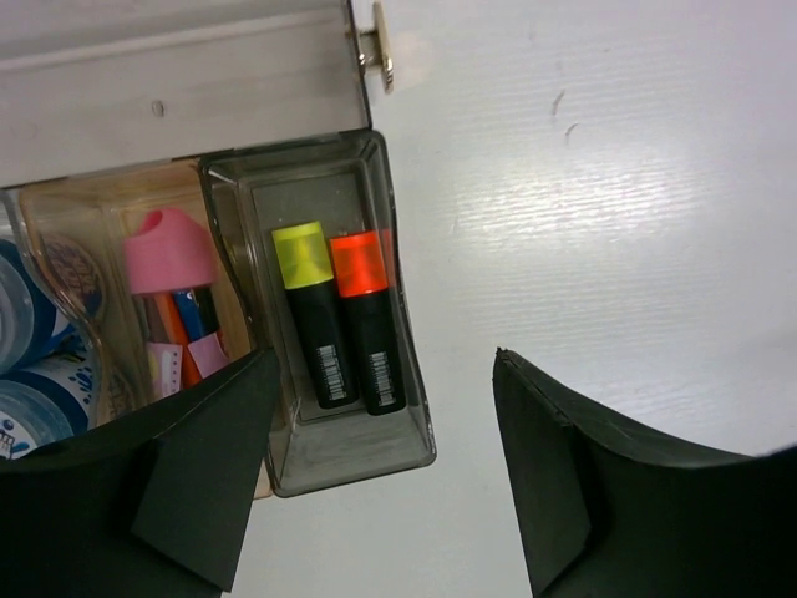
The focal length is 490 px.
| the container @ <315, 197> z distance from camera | 272 millimeters |
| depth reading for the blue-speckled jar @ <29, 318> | 216 millimeters |
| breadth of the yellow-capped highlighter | 24 millimeters |
